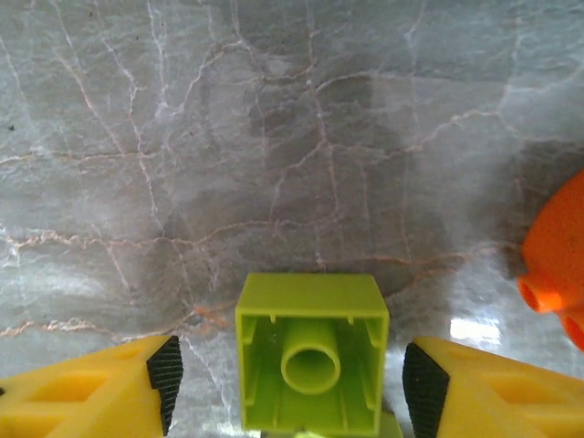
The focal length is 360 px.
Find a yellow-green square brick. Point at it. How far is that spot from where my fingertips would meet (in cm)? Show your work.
Where the fingertips would meet: pixel (292, 352), depth ≈ 9.4 cm
Yellow-green square brick: pixel (313, 328), depth ≈ 7.9 cm
Ahead = object depth - fingertip depth = 7.9 - 9.4 = -1.5 cm
Right of the fingertips ≈ 0.5 cm
Down from the fingertips ≈ -1.1 cm
Total distance = sqrt(ahead^2 + right^2 + down^2) = sqrt((-1.5)^2 + 0.5^2 + (-1.1)^2) = 1.9 cm
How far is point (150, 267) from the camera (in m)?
0.098
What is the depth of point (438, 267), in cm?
9.4
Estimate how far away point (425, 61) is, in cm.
8.0
